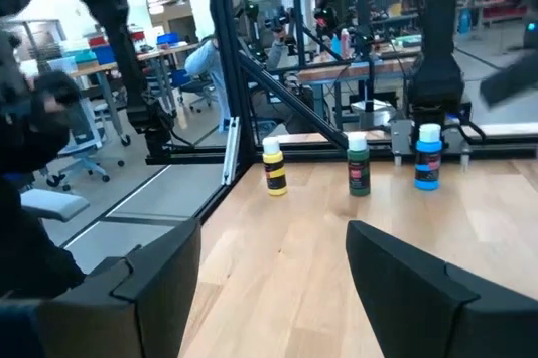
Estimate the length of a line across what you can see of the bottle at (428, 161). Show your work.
Physical size ≈ 10.3 cm
Edges: (427, 190), (430, 124)
Size in the image = √((430 - 427)² + (190 - 124)²) = 66 px
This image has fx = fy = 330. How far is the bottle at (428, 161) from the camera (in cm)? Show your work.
Depth = focal length · physical size / size in the image = 330 · 10.3 / 66 = 51.5 cm
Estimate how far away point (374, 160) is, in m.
0.64
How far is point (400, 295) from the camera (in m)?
0.08
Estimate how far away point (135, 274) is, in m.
0.07
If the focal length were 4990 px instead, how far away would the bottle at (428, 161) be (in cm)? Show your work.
Depth = focal length · physical size / size in the image = 4990 · 10.3 / 66 = 778.7 cm
